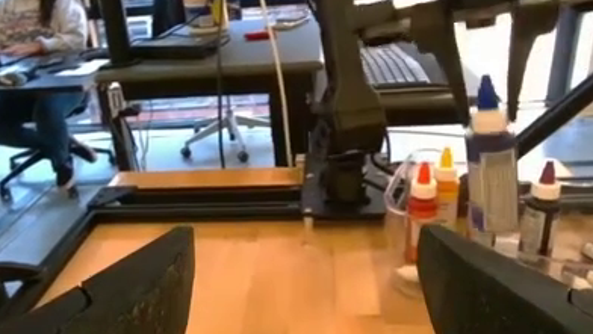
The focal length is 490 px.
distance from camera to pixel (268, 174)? Somewhere near 0.80 meters.
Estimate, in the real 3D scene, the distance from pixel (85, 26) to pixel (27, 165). Close to 0.92 meters.
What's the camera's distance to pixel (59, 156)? Maybe 2.52 meters.
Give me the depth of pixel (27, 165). Roughly 2.82 meters.
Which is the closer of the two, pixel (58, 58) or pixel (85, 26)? That's pixel (58, 58).
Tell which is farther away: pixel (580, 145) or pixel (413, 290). The farther one is pixel (580, 145).
